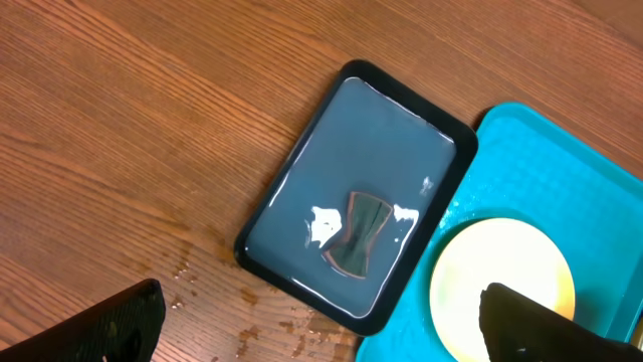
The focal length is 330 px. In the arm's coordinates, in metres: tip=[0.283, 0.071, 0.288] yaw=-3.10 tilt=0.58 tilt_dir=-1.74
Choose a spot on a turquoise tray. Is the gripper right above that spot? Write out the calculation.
Turquoise tray: at (541, 181)
Going straight down, the gripper lands at: (287, 236)
Gap right in the picture ≈ 0.333 m
Gap up in the picture ≈ 0.072 m
Picture right, in the arm's axes = (cos(yaw), sin(yaw)) = (cos(-3.10), sin(-3.10)) = (-0.999, -0.042)
Picture up, in the arm's axes = (-sin(yaw), cos(yaw)) = (0.042, -0.999)
Move = gap right × picture right + gap up × picture up = 0.333 × (-0.999, -0.042) + 0.072 × (0.042, -0.999) = (-0.330, -0.086) m
New position = tip + move = (0.283, 0.071) + (-0.330, -0.086) = (-0.047, -0.015) m
Length of the move = √((-0.330)² + (-0.086)²) = 0.341 m
Lined up (within 0.02 m)? 0.341 ≥ 0.02, so no
